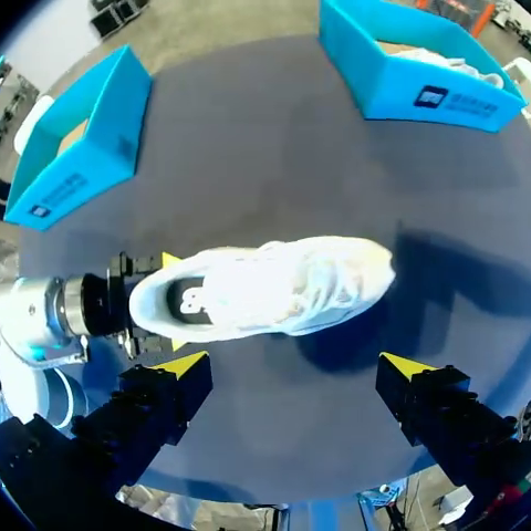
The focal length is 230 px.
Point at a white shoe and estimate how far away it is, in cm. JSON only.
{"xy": [303, 287], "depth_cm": 20.5}
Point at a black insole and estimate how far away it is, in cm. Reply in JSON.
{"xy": [183, 304], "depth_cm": 25.5}
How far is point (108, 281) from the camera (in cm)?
21.5
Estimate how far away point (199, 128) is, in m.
0.318
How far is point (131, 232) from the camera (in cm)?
30.7
